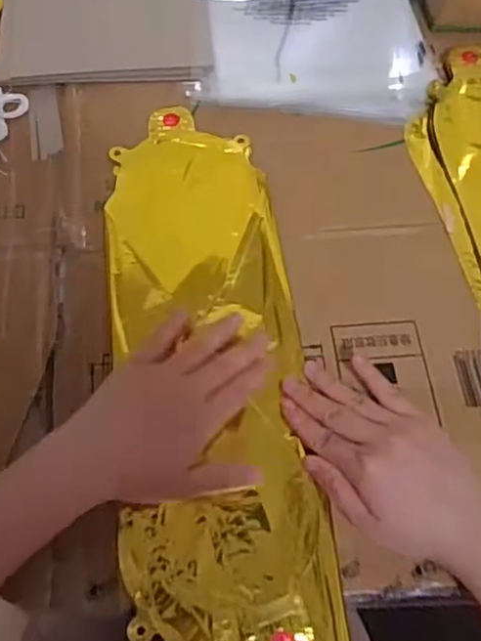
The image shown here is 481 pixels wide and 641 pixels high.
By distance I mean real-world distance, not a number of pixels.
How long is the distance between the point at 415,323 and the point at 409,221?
0.290 ft

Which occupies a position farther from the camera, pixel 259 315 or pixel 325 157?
pixel 325 157

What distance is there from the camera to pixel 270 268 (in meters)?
0.503

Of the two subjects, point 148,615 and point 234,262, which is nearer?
point 148,615

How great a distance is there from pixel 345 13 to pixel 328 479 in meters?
0.431

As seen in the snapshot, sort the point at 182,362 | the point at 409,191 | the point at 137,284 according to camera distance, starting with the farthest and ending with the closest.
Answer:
the point at 409,191 > the point at 137,284 > the point at 182,362

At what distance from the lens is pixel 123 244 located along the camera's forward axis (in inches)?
19.57

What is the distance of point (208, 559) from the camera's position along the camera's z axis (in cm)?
44.4

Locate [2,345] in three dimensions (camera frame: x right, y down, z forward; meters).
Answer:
(-0.179, 0.017, 0.473)

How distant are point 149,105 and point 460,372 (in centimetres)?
33.5

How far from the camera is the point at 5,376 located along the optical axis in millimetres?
468

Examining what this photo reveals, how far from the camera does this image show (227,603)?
0.439 meters

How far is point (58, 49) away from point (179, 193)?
0.195 metres

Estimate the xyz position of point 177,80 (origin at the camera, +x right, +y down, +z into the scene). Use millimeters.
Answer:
(-57, -221, 548)

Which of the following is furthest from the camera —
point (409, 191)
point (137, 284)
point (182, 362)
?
point (409, 191)

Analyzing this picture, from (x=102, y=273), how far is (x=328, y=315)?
18.0 centimetres

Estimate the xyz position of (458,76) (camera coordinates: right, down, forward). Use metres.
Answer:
(0.203, -0.227, 0.573)

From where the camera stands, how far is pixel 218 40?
571mm

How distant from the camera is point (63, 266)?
0.494 metres

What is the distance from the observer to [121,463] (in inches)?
16.39

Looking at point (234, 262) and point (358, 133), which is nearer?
point (234, 262)

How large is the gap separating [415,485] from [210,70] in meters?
0.376

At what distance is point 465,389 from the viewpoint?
49.5 centimetres
